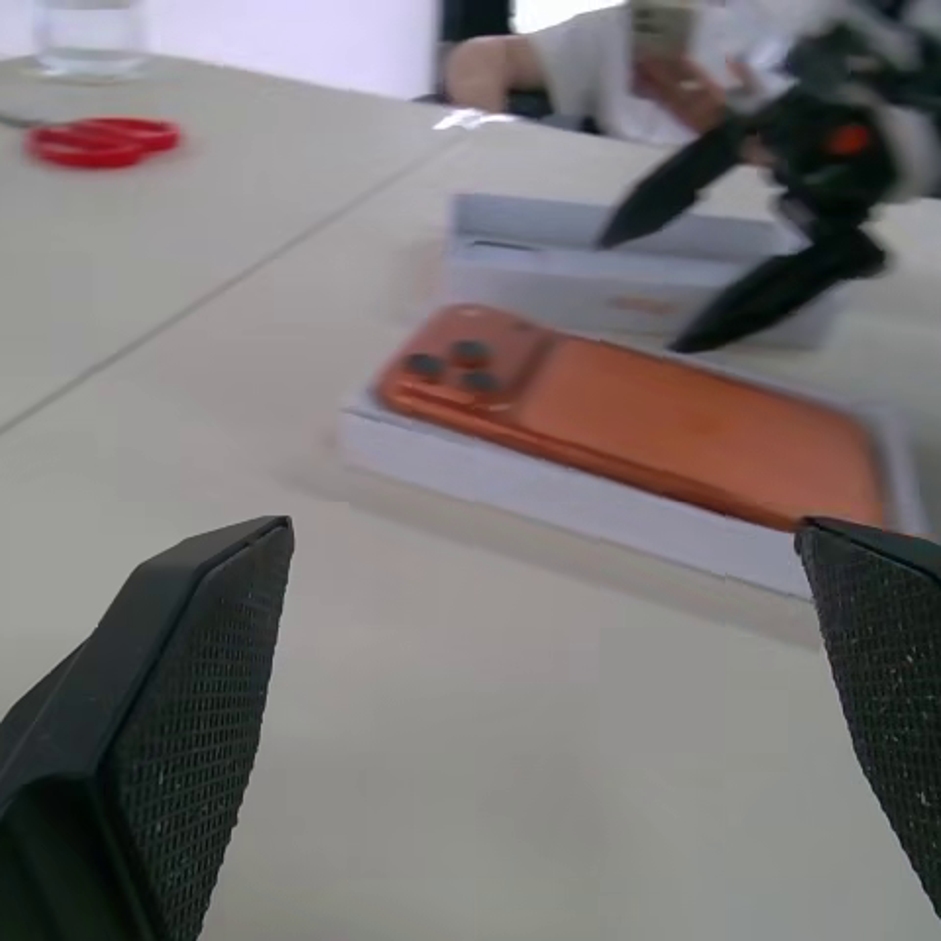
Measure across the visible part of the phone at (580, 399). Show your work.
Real size ≈ 15.6 cm
Endpoints: (404, 345), (884, 494)
Size in pixels = sqrt((884 - 404)^2 + (494 - 345)^2) = 503 px
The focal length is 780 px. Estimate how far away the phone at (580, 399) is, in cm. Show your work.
Depth = focal length * real size / size in pixels = 780 * 15.6 / 503 = 24.2 cm
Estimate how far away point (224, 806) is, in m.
0.076
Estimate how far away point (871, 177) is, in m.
0.278
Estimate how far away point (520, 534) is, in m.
0.235
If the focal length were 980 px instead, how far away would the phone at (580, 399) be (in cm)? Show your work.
Depth = focal length * real size / size in pixels = 980 * 15.6 / 503 = 30.4 cm
